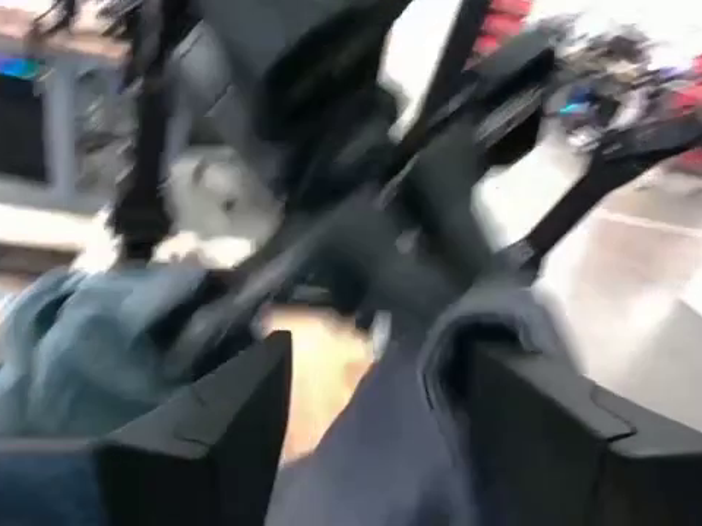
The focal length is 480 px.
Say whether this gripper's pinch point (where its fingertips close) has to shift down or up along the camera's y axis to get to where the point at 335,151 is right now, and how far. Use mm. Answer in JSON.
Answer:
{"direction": "up", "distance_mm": 59}

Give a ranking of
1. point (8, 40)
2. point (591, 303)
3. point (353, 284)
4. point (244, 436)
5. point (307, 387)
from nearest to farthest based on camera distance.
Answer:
point (244, 436)
point (353, 284)
point (307, 387)
point (8, 40)
point (591, 303)

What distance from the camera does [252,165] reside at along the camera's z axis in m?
0.18

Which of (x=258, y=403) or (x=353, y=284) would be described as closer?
(x=258, y=403)

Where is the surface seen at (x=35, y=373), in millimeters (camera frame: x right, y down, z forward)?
(-291, 102, 424)

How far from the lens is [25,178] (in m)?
2.16

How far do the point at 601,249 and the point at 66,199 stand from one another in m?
3.31

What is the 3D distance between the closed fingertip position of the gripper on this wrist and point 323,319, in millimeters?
670

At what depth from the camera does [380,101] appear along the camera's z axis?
0.17m

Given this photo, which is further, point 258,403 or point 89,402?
point 89,402

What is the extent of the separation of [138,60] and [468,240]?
1.463 ft

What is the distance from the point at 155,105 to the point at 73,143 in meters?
1.86

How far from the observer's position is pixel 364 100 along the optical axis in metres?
0.17

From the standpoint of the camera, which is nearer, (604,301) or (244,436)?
(244,436)

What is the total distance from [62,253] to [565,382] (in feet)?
2.58

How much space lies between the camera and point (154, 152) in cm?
56.7

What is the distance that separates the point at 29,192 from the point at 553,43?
2.54 m

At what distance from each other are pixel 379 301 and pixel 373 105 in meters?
0.07

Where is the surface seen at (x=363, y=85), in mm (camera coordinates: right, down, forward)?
(4, -60, 160)

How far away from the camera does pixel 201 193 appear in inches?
99.91

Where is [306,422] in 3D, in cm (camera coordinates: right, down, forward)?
(-5.7, 20.2, 59.4)

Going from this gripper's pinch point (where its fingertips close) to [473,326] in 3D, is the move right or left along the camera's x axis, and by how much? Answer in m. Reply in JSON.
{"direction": "right", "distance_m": 0.020}

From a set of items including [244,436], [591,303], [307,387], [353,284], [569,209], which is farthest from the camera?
[591,303]

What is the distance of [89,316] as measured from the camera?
436 millimetres

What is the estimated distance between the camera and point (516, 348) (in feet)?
0.30

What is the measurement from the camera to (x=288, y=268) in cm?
16.0

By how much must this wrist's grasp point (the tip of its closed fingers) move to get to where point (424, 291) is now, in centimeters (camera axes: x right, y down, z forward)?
(1.6, -1.1, 3.8)
